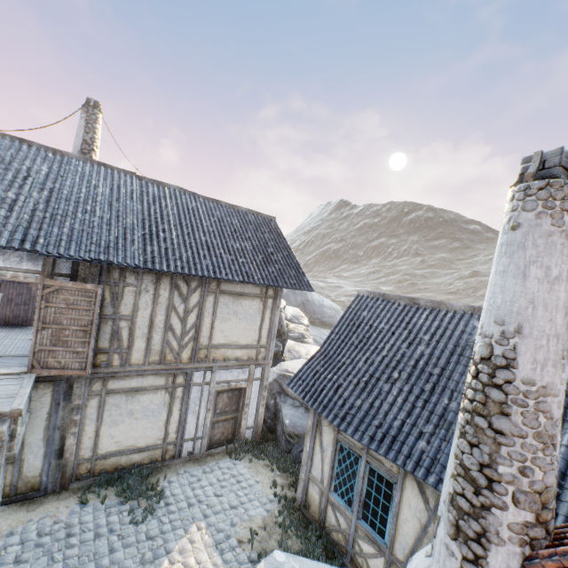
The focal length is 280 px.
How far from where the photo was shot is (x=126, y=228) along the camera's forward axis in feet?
25.4

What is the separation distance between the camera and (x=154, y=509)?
6.91 m

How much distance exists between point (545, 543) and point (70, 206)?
1059 centimetres

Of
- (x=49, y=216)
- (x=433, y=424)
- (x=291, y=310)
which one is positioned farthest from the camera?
(x=291, y=310)

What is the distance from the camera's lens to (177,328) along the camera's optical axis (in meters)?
8.39

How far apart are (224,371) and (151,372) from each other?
7.42 ft

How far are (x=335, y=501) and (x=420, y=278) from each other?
68089 millimetres

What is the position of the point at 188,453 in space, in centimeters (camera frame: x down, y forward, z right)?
(530, 891, -299)

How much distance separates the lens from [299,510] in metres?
7.62

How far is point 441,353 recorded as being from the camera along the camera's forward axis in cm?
631

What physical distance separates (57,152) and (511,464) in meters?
12.5

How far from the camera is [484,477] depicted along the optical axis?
3436 mm

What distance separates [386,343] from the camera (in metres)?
7.34

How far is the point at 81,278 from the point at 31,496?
17.4ft

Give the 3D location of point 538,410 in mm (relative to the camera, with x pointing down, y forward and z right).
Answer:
(1455, 3268, 2926)

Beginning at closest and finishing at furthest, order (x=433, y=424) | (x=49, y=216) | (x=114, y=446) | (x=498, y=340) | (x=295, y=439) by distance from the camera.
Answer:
(x=498, y=340)
(x=433, y=424)
(x=49, y=216)
(x=114, y=446)
(x=295, y=439)

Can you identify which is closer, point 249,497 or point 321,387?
point 321,387

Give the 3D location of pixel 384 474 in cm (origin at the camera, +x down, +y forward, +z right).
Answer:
(389, 581, 206)

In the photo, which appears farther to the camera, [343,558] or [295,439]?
[295,439]

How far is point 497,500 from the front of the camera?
3320mm

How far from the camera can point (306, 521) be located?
7.23m

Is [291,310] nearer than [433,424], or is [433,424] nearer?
[433,424]

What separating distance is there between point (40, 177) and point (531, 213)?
10.5 metres
